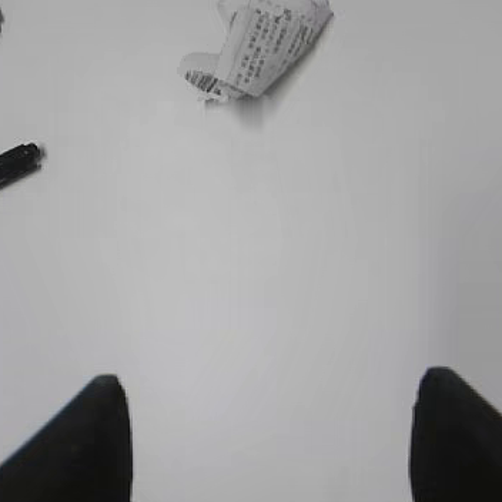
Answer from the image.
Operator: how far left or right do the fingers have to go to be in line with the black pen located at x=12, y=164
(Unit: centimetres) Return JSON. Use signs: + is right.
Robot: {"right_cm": -12.6}
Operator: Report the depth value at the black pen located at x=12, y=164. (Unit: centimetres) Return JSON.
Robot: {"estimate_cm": 35.3}
